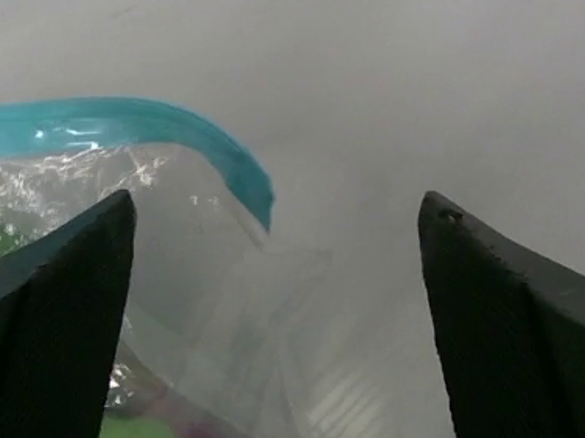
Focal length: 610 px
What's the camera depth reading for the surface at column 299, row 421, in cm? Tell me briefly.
Roughly 25.7 cm from the viewpoint.
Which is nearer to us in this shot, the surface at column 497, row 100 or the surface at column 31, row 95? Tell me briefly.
It's the surface at column 497, row 100.
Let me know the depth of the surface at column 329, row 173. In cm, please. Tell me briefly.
It's roughly 26.6 cm from the lens.
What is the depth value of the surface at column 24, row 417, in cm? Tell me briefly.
The camera is 9.0 cm from the surface at column 24, row 417.
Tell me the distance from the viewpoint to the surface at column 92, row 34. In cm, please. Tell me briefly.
Roughly 29.7 cm.
